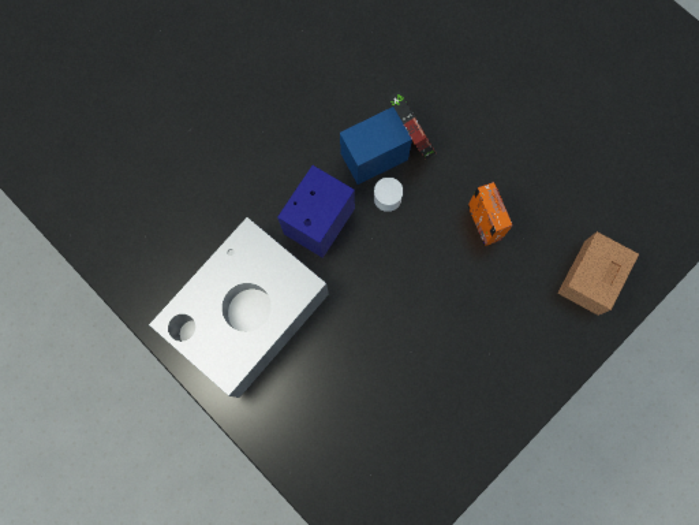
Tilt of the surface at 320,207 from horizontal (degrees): 0
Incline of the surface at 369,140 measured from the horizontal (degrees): 0
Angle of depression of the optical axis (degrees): 78
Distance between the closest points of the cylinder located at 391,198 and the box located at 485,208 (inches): 3
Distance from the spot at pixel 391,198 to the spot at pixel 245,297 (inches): 8
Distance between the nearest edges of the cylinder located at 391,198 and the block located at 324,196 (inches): 1
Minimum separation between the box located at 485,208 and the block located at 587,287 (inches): 3
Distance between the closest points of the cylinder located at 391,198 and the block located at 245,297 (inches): 4
